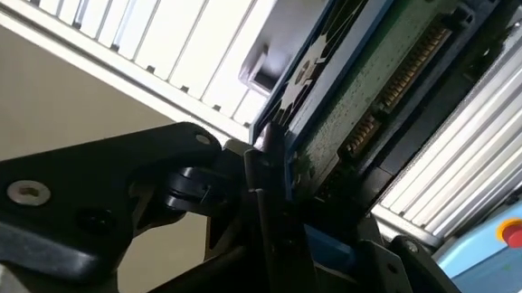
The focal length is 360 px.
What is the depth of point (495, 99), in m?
0.403
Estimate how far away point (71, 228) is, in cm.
6.2
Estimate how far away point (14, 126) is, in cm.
127.5
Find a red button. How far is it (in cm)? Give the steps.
Pixel: (517, 236)
Edges: (516, 224), (516, 247)
Size in the image = 247 - 224 = 23 px
True size ≈ 2.8 cm
Depth = focal length · true size / size in the image = 360 · 2.8 / 23 = 43.8 cm
